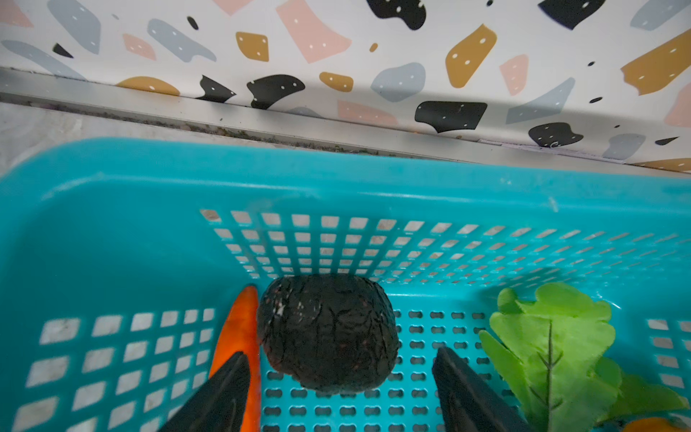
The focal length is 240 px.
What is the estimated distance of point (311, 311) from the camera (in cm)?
11.0

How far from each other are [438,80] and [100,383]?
0.24 m

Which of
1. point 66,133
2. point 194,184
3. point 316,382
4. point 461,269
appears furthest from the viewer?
point 66,133

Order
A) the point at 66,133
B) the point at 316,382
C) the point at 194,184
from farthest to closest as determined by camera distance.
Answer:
the point at 66,133 > the point at 316,382 > the point at 194,184

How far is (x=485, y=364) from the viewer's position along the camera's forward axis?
0.16m

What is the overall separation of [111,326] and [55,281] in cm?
2.7

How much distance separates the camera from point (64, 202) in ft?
0.22

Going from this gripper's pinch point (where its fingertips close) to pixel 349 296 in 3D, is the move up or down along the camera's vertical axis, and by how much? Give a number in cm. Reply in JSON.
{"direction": "up", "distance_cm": 2.0}

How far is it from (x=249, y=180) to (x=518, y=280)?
6.26 inches

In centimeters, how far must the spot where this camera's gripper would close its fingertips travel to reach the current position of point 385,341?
3.0

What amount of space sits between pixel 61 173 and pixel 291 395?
14.6cm

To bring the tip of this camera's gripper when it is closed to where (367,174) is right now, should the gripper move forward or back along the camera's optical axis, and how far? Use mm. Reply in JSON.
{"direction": "back", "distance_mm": 18}

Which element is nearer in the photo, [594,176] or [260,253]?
[594,176]

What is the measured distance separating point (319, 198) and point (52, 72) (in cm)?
28.5

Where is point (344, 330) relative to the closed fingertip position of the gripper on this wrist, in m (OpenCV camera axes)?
(0.002, -0.008, 0.015)

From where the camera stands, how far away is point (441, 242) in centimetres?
10.3

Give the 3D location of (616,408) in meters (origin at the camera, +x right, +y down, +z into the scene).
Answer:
(0.178, 0.108, 0.156)

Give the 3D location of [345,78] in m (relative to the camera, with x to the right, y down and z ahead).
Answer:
(0.003, -0.106, 0.184)

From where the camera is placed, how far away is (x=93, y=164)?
70mm

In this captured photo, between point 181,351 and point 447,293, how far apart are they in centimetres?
16.0

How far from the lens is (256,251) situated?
11.3 cm

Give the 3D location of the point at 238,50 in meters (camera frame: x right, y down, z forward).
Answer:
(-0.072, -0.116, 0.171)

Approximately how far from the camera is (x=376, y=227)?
0.303 ft

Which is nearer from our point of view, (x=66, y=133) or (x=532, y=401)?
(x=532, y=401)

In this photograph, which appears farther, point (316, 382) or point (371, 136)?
point (371, 136)

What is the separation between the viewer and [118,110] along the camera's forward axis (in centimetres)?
20.6

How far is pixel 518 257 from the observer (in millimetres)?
119
